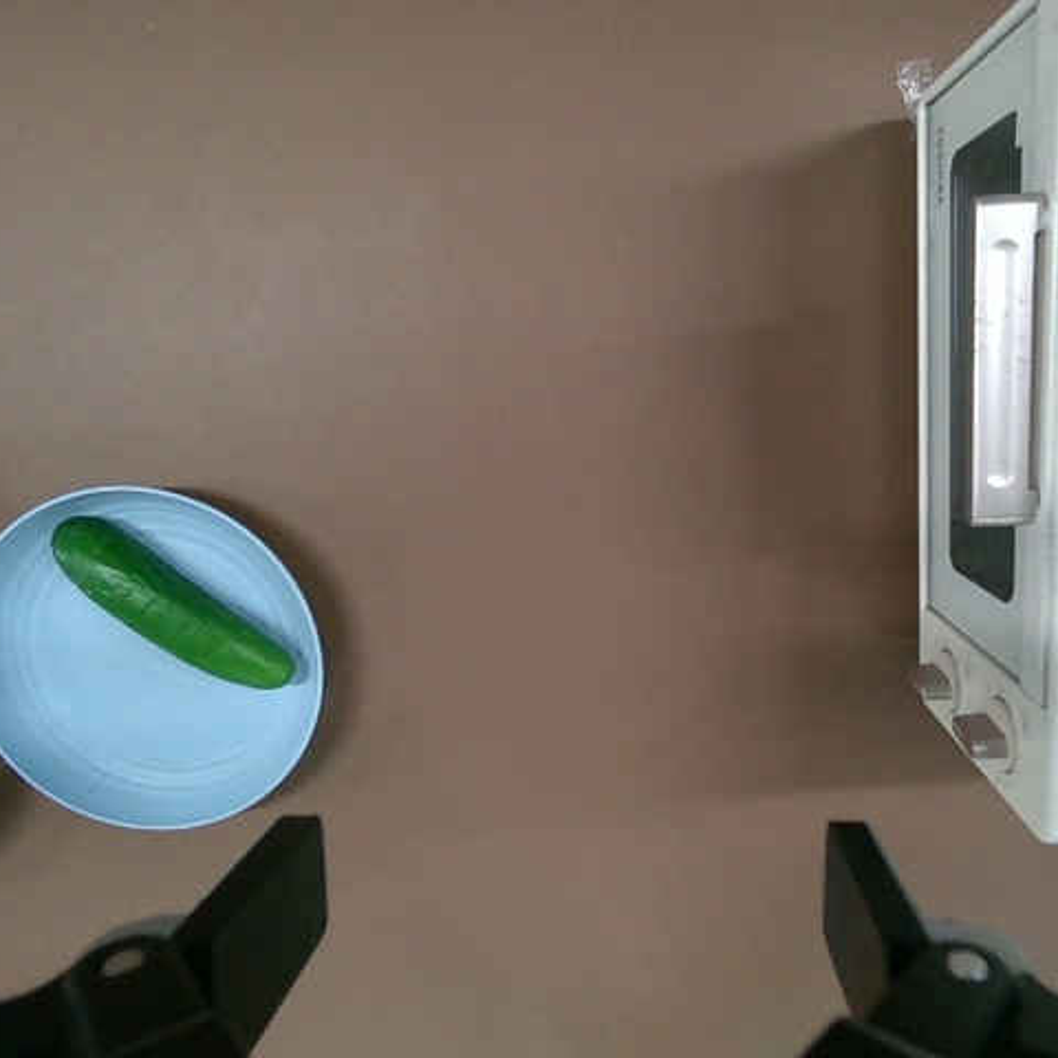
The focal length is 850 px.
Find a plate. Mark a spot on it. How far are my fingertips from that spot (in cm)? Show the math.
Where the fingertips would meet: at (591, 822), depth: about 15.5 cm
Plate: at (137, 739), depth: about 56.1 cm
Ahead = object depth - fingertip depth = 56.1 - 15.5 = 40.6 cm
Right of the fingertips: about -32.8 cm
Down from the fingertips: about 8.6 cm
Straight-line distance = sqrt(ahead^2 + right^2 + down^2) = sqrt(40.6^2 + (-32.8)^2 + 8.6^2) = 52.9 cm
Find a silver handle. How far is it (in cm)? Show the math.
Position in the image: (1003, 219)
Edges: (1001, 523), (1009, 197)
Size in the image = sqrt((1009 - 1001)^2 + (523 - 197)^2) = 326 px
True size: about 13.1 cm
Depth = focal length * true size / size in the image = 850 * 13.1 / 326 = 34.2 cm
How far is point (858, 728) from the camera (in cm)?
57.5
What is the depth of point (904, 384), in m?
0.53
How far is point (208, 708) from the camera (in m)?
0.56
